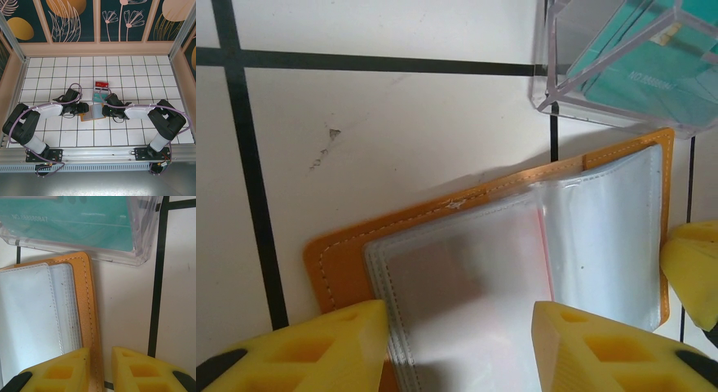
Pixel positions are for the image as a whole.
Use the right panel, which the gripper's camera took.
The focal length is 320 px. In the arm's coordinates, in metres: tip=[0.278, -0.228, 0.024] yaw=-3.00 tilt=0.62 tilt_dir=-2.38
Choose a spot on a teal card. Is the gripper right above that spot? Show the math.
Teal card: at (637, 73)
Where the gripper would land: (444, 303)
Offset right in the image: about 0.062 m
Offset up in the image: about 0.072 m
Image right, in the arm's axes = (cos(yaw), sin(yaw)) = (cos(-3.00), sin(-3.00)) = (-0.990, -0.141)
Image up, in the arm's axes = (-sin(yaw), cos(yaw)) = (0.141, -0.990)
Move = offset right * image right + offset up * image up = 0.062 * (-0.990, -0.141) + 0.072 * (0.141, -0.990) = (-0.051, -0.080) m
Target = tip + move = (0.278, -0.228) + (-0.051, -0.080) = (0.227, -0.308) m
Length of the move = sqrt((-0.051)^2 + (-0.080)^2) = 0.095 m
Lined up (within 0.02 m)? 0.095 >= 0.02, so no
